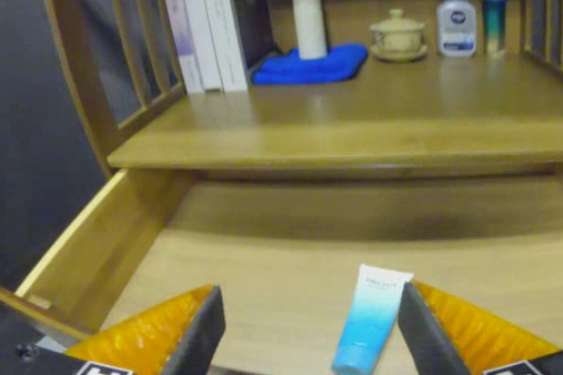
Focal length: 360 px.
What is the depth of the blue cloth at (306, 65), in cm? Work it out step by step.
True span ≈ 14.8 cm
Endpoints: (257, 71), (363, 60)
Span in the image = √((363 − 257)² + (71 − 60)²) = 107 px
Depth = focal length × true span ÷ span in the image = 360 × 14.8 ÷ 107 = 49.8 cm
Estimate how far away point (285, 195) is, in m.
0.43
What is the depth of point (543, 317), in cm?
22.0
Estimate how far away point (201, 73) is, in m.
0.47
